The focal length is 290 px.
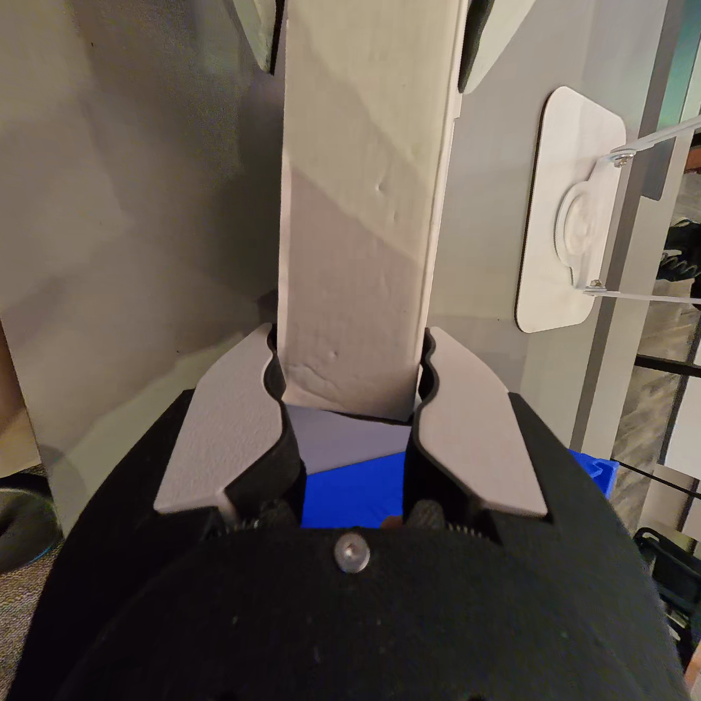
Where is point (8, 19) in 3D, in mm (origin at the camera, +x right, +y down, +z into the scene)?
(-126, -123, 109)

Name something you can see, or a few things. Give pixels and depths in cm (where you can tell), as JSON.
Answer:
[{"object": "clear mount", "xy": [569, 213]}, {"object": "mailer box", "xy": [360, 213], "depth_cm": 9.5}]

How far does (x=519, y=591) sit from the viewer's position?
0.04 meters

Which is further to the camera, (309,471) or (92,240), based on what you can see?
(309,471)

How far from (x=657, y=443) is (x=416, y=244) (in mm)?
5095

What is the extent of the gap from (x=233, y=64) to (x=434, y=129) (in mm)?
127

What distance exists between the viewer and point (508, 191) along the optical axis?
265 millimetres

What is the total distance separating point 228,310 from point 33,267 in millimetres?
80

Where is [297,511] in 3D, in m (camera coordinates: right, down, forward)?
(-0.035, 0.106, 0.193)

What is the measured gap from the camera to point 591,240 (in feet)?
1.10

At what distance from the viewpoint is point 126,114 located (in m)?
0.13

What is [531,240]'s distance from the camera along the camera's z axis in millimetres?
292

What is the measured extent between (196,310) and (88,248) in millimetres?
50

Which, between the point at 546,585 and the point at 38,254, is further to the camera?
the point at 38,254

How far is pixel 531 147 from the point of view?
267mm

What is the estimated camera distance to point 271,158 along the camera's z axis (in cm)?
16.3

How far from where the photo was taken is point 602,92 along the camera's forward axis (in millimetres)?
303
